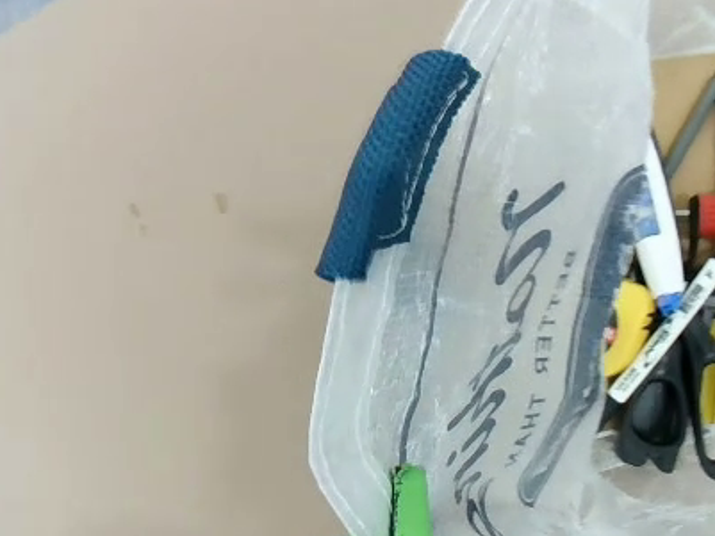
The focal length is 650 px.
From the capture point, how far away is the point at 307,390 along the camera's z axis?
0.377m

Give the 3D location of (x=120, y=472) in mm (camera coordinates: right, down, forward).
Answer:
(-155, 130, 385)

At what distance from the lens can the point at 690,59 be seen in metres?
0.317

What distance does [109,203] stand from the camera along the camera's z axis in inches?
14.99

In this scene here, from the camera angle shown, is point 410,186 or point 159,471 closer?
point 410,186

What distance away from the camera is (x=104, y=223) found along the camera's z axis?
38.1 cm

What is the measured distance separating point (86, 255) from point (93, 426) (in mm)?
109

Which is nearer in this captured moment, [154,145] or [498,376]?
[498,376]

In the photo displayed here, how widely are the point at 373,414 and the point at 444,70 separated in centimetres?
7.1

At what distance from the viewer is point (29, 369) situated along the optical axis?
387 millimetres

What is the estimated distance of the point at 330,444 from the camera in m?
0.125

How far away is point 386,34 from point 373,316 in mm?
281

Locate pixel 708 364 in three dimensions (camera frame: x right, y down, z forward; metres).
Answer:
(0.181, 0.048, 0.298)

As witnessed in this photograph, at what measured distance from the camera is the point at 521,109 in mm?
141

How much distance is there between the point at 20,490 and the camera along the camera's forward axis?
39.0cm

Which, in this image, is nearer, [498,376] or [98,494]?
[498,376]

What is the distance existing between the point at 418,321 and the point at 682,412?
236mm

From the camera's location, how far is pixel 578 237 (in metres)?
0.163

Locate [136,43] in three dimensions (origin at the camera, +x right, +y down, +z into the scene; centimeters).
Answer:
(-14.0, -14.2, 37.7)

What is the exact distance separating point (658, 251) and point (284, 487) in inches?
10.04

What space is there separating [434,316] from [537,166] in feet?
0.146
